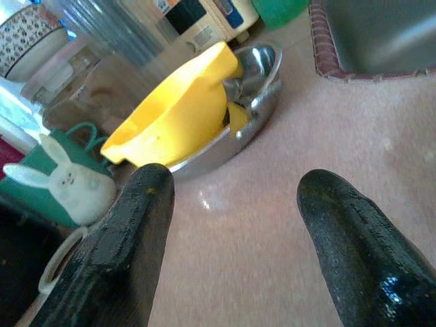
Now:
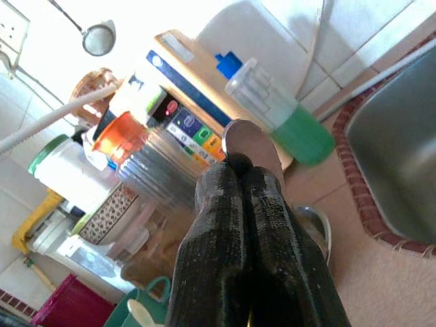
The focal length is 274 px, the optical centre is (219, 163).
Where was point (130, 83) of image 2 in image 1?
out of view
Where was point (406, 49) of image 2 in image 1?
out of view
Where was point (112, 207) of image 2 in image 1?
[23, 28]
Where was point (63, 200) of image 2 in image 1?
out of view
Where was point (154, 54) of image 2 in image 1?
out of view
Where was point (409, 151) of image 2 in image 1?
[383, 35]
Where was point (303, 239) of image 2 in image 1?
on the gripper
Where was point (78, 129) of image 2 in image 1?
out of view
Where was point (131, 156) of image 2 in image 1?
out of view
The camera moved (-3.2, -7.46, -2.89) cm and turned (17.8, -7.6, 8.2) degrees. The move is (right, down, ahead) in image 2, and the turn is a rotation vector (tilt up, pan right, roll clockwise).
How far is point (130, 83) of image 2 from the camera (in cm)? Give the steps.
Same point in image 1: out of view, so can't triangulate
Depth ≈ 39.1 cm
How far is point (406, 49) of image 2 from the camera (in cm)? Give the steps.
Same point in image 1: out of view, so can't triangulate
Depth ≈ 40.2 cm
